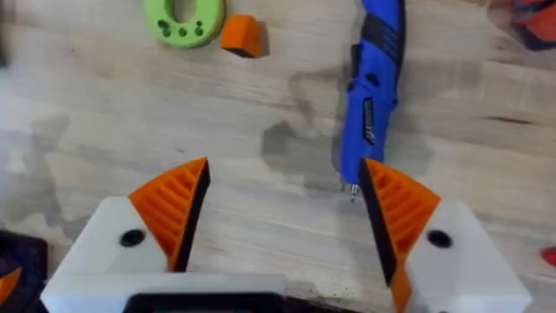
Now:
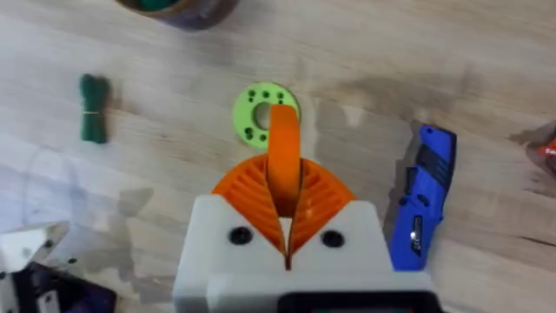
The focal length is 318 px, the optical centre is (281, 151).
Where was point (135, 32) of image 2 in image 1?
out of view
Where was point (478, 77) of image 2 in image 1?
out of view
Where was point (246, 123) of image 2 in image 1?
[160, 14]
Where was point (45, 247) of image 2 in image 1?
out of view
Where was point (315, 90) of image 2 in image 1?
out of view
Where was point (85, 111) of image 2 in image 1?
out of view
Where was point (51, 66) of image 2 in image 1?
out of view
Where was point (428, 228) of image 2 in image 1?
[381, 113]
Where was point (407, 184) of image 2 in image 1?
[354, 66]
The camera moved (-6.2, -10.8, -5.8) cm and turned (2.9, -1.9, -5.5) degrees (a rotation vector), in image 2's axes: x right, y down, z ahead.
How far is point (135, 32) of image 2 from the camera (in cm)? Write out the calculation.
Same point in image 1: out of view, so can't triangulate
Estimated depth ≈ 45.1 cm
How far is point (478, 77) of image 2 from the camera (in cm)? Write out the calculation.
Same point in image 1: out of view, so can't triangulate
Estimated depth ≈ 39.4 cm
